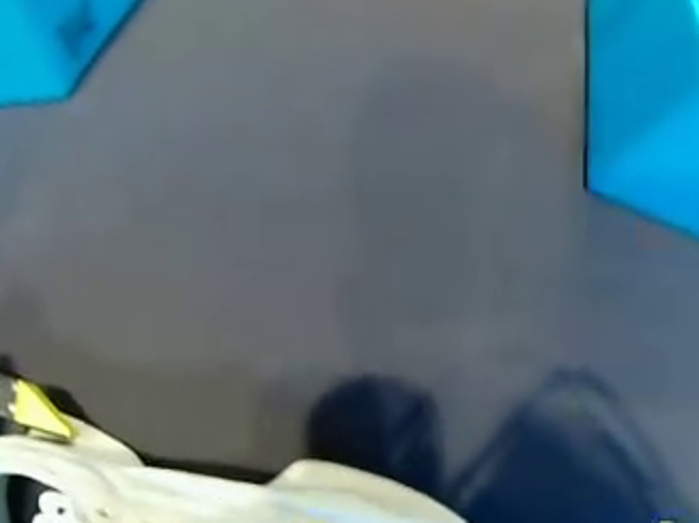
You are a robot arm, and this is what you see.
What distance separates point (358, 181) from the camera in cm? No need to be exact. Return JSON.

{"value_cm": 28}

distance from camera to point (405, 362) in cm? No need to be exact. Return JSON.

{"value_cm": 25}

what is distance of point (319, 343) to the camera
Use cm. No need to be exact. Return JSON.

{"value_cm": 25}

